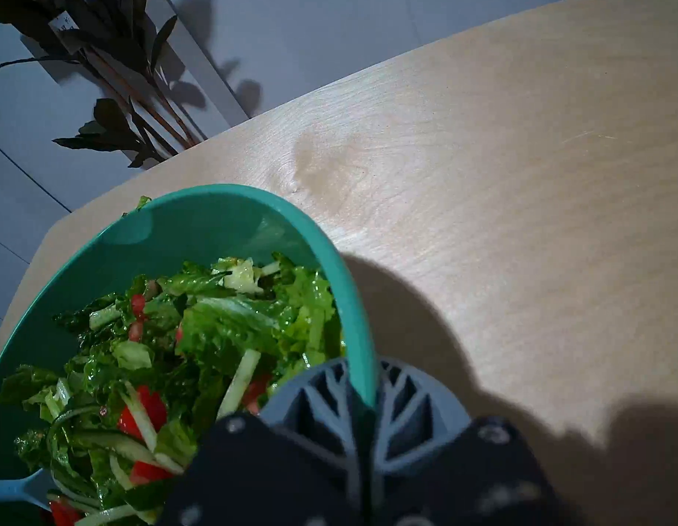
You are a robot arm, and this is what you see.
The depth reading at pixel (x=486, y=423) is 7.1 cm.
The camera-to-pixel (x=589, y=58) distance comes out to 22.6 cm.
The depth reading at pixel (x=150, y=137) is 131.8 cm.
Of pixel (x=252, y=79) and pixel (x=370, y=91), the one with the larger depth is pixel (x=252, y=79).
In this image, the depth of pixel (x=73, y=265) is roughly 18.9 cm.
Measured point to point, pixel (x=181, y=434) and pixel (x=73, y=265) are 12.9 cm apart.
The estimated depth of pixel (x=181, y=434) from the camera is 11.9 cm.
